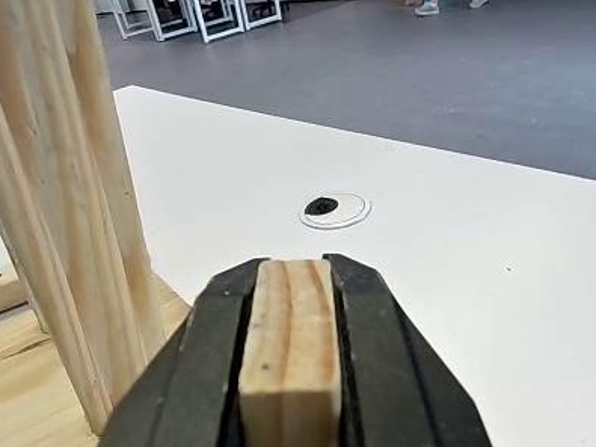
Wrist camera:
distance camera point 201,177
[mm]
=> 445mm
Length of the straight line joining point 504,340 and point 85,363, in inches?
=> 7.2in
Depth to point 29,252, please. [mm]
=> 118mm
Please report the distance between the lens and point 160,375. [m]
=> 0.066m
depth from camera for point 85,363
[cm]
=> 14.2cm
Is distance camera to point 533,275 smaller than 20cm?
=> no
